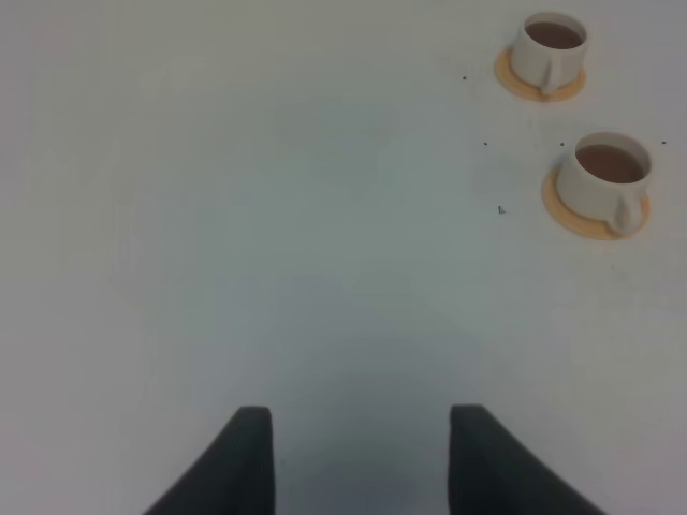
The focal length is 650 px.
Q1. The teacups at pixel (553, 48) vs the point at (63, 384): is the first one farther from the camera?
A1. yes

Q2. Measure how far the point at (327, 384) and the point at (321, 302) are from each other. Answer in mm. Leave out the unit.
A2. 48

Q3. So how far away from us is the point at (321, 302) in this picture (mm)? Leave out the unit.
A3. 355

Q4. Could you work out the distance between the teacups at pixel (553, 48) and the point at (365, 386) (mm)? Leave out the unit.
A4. 267

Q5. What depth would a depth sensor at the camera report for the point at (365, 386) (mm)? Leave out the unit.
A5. 329

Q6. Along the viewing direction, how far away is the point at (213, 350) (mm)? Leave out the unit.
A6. 338

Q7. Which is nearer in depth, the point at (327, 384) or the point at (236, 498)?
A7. point at (236, 498)

